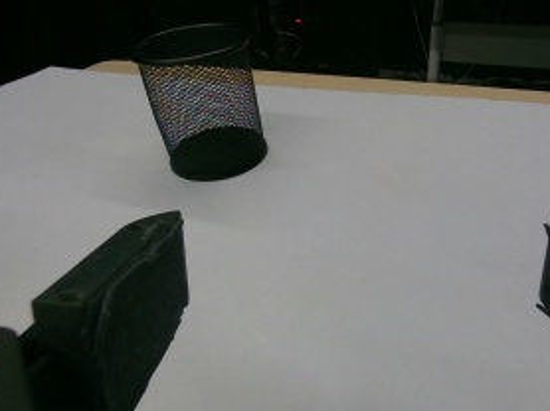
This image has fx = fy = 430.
the cup located at column 190, row 58 broader than 3.4 centimeters
[A] Yes [B] No
Answer: [A]
What length does the cup located at column 190, row 58 have?
[A] 8 centimeters [B] 12 centimeters
Answer: [B]
Please report the distance between the lens and the cup located at column 190, row 58.
[A] 44 centimeters [B] 28 centimeters
Answer: [B]
